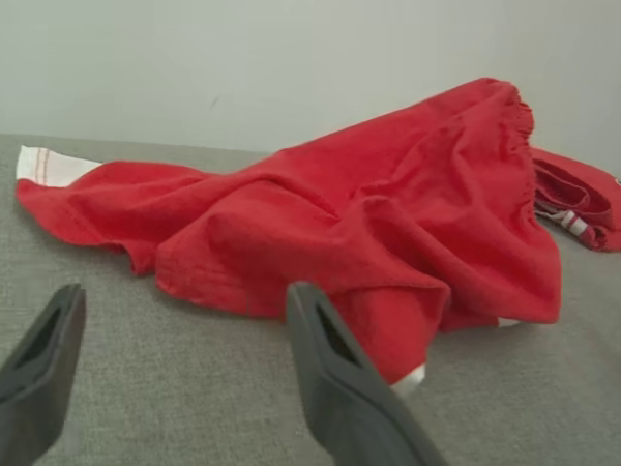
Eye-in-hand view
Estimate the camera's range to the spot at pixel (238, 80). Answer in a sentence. The camera sees the spot at pixel (238, 80) at a depth of 0.598 metres.
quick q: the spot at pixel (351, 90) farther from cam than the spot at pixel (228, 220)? yes
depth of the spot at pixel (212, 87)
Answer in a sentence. The spot at pixel (212, 87) sits 0.587 metres from the camera.
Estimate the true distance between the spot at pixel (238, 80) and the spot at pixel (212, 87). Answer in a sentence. Going straight from the spot at pixel (238, 80) to the spot at pixel (212, 87) covers 0.032 metres.
